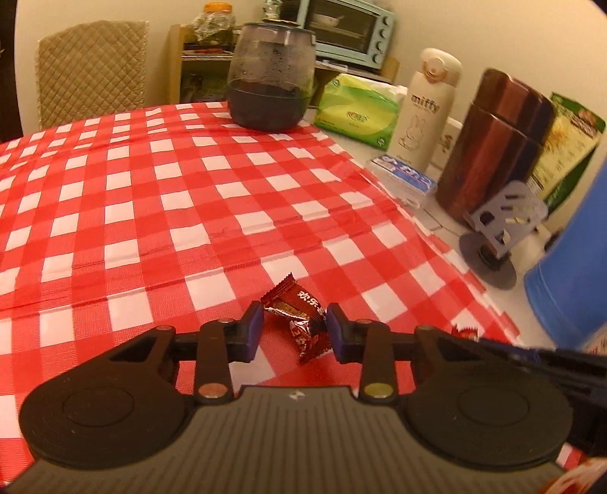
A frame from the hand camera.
Operator: Do you think the point at [211, 310] or the point at [347, 172] is closer to the camera?
Robot: Looking at the point at [211, 310] and the point at [347, 172], the camera sits closer to the point at [211, 310].
Operator: What's the depth to the point at [272, 95]?
Robot: In camera coordinates, the point at [272, 95] has a depth of 35.1 centimetres.
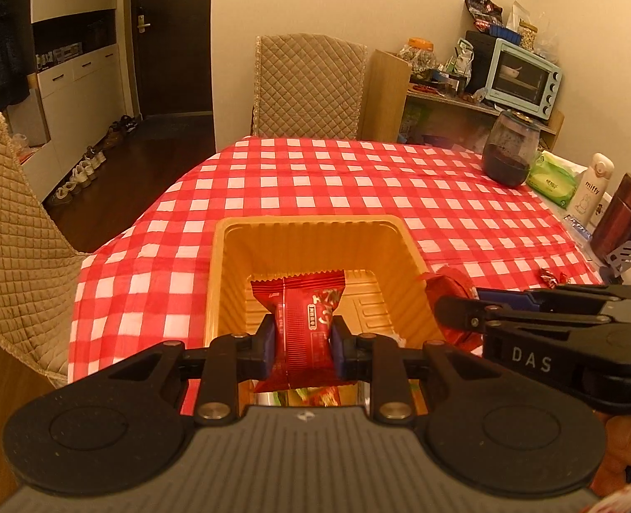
Operator: Do you think the point at [422, 135] or the point at [63, 350] is closer to the camera?
Robot: Looking at the point at [422, 135] and the point at [63, 350], the camera sits closer to the point at [63, 350].
Operator: What's the depth to the point at [412, 340]?
Robot: In camera coordinates, the point at [412, 340] has a depth of 29.4 centimetres.
